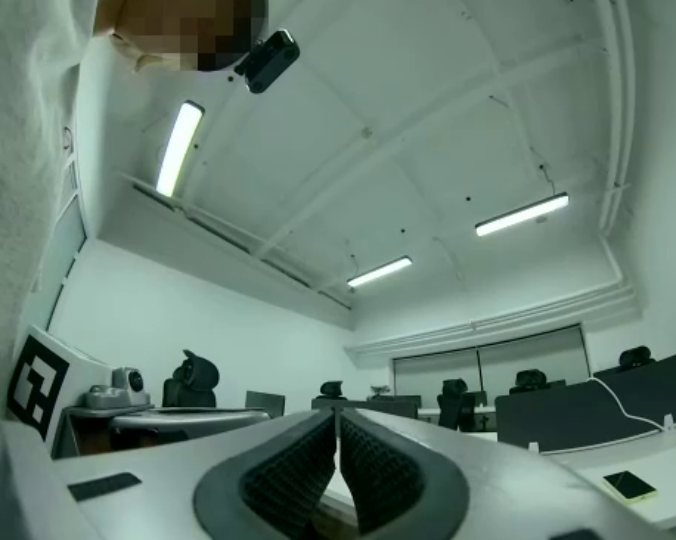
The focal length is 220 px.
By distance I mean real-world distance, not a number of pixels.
> The spot at pixel (x=230, y=210) is how far from the spot at pixel (x=288, y=284)?
186 centimeters
> The spot at pixel (x=478, y=226) is how far from the spot at pixel (x=403, y=316)?
259 centimeters
> The spot at pixel (x=391, y=135) is how far from the spot at pixel (x=138, y=329)?
403 centimeters
